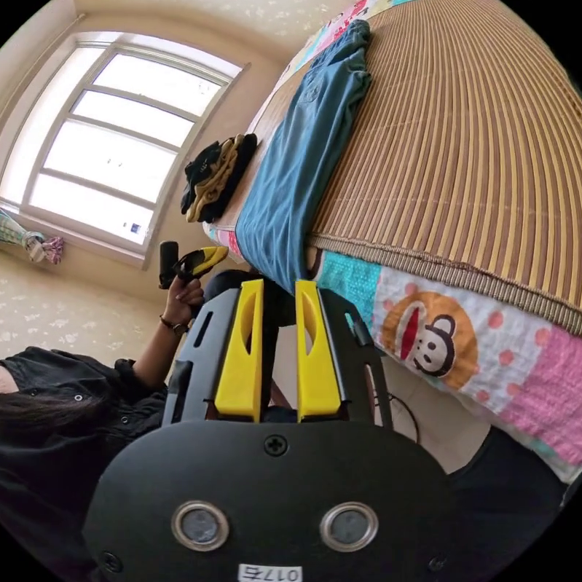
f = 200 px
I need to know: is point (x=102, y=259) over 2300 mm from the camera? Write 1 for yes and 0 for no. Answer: 0
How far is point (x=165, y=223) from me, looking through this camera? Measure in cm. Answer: 124.0
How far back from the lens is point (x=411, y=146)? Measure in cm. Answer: 11.4
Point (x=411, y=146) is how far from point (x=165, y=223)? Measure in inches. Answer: 60.6
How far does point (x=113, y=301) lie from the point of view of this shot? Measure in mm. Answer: 1051
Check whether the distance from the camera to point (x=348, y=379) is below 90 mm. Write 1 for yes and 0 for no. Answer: 1
